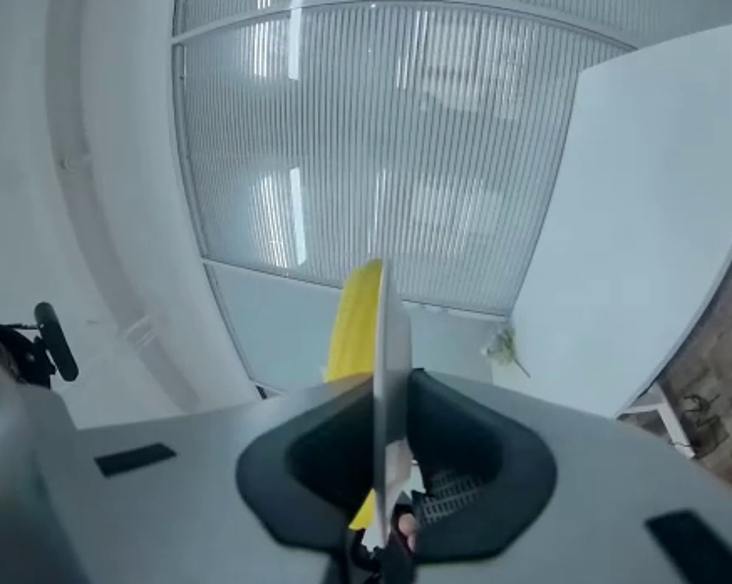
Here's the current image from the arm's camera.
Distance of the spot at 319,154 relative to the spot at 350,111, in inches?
about 7.5 in
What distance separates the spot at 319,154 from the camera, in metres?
about 0.804 m
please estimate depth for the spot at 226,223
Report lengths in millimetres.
about 1119 mm
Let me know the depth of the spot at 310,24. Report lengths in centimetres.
about 53.8 cm
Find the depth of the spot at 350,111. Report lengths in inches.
about 27.0 in
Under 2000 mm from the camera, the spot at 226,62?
yep
